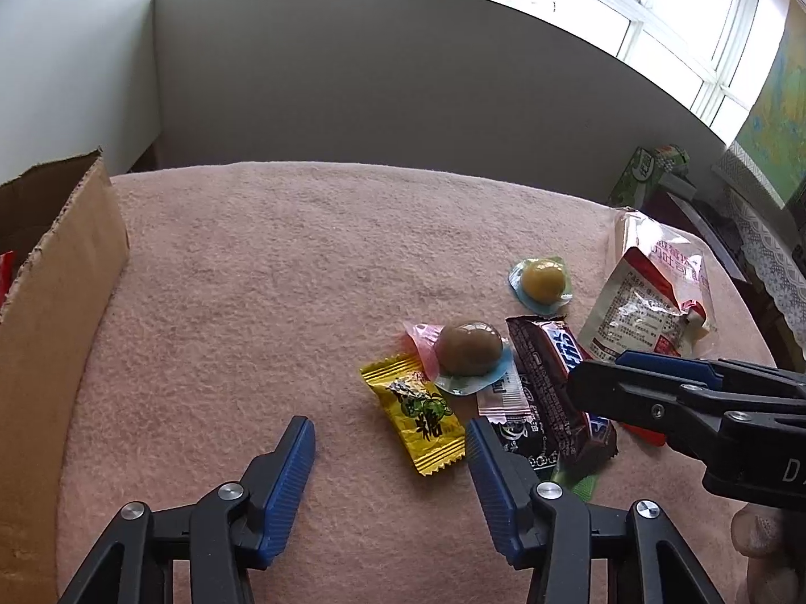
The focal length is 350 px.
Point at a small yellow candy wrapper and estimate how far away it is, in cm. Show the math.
Pixel: (420, 413)
Opposite edges: (387, 359), (448, 463)
Span in the image = √((448 − 387)² + (463 − 359)²) = 121 px
Real span ≈ 4.6 cm
Depth = focal length × real span / span in the image = 350 × 4.6 / 121 = 13.3 cm
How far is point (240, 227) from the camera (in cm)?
17.9
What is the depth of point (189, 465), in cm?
10.5
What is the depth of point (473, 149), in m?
0.666
